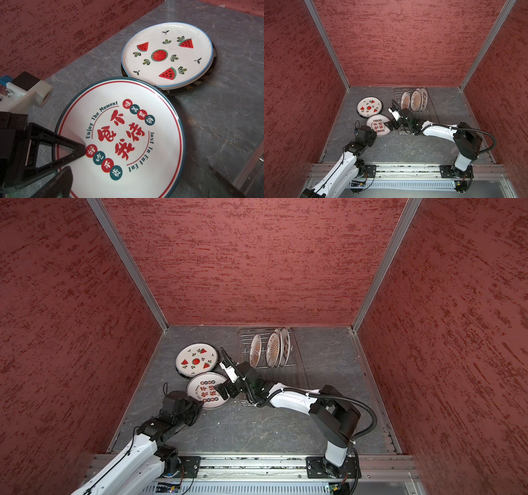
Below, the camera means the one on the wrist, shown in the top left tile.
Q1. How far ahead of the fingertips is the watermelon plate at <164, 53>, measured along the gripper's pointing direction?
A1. Around 27.3 cm.

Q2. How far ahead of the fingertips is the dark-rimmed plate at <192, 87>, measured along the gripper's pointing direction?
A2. Around 18.0 cm.

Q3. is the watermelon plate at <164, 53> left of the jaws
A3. No.

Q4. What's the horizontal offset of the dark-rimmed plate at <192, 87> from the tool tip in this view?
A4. Right by 11.8 cm.

